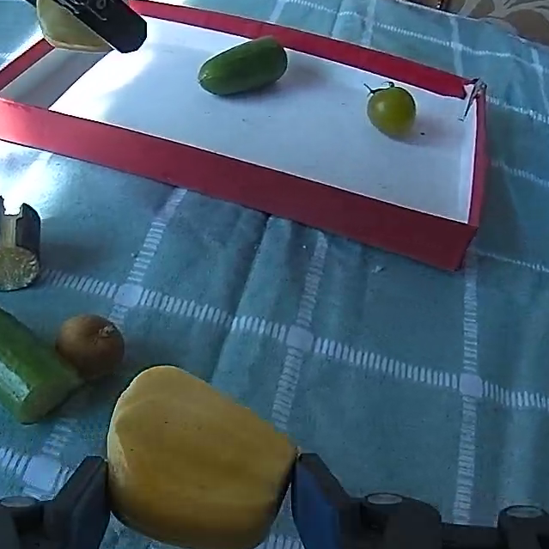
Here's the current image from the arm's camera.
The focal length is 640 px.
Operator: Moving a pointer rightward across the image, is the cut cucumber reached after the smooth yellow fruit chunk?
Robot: No
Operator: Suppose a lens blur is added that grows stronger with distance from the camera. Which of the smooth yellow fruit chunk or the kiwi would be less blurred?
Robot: The smooth yellow fruit chunk
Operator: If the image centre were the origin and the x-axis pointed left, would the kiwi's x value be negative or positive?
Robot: Positive
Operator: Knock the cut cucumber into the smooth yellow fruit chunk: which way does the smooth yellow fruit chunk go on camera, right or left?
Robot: Right
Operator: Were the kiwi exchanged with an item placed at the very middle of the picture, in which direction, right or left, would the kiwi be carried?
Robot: Right
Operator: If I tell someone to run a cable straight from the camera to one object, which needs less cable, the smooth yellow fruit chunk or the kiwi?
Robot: The smooth yellow fruit chunk
